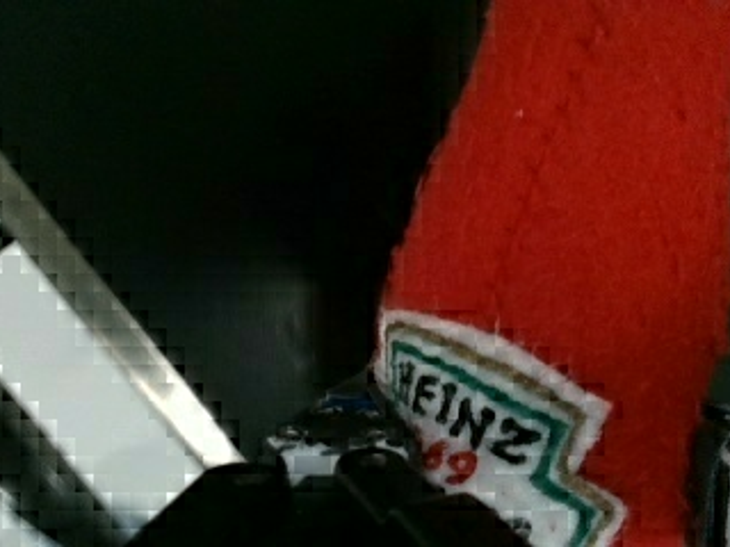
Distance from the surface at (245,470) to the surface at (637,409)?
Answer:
0.099 meters
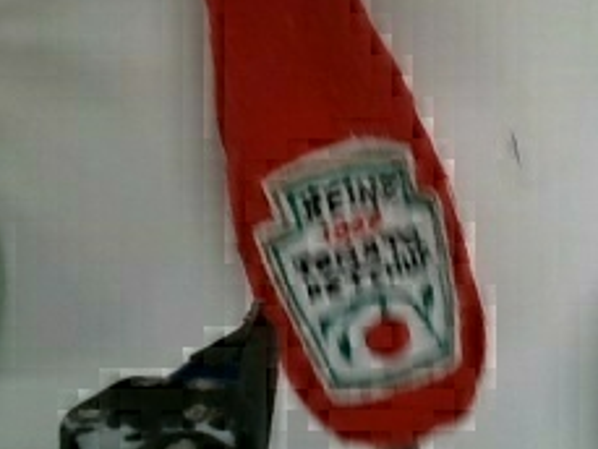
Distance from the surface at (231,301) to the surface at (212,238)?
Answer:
0.024 meters
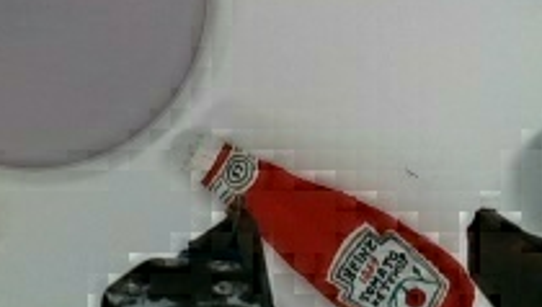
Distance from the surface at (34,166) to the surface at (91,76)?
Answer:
0.073 meters
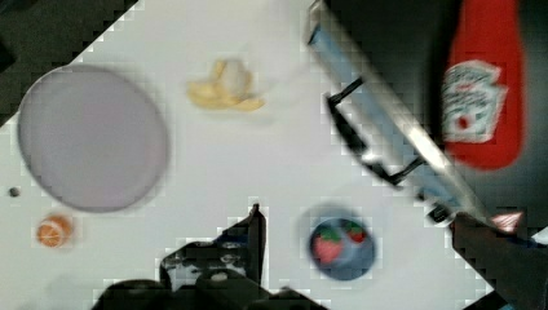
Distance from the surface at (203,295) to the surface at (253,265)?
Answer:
0.021 meters
